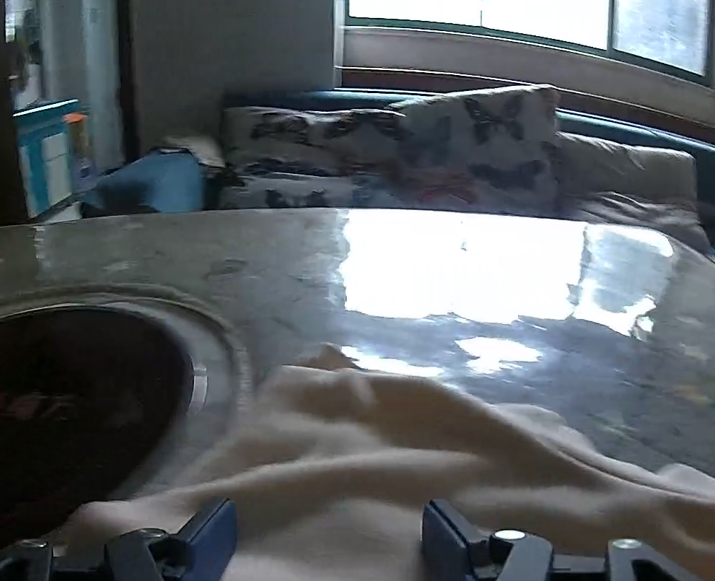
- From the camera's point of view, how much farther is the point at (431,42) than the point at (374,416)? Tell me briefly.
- With the point at (374,416) set to zero depth, the point at (431,42) sits at 2.14m.
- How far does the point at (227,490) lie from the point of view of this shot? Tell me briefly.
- From where the picture was taken, the point at (227,490) is about 0.15m away.
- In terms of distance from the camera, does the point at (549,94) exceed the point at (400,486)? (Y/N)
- Y.
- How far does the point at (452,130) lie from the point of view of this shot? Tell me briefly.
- The point at (452,130) has a depth from the camera of 1.70m.
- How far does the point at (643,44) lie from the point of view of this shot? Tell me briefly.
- In camera coordinates, the point at (643,44) has a depth of 2.38m.
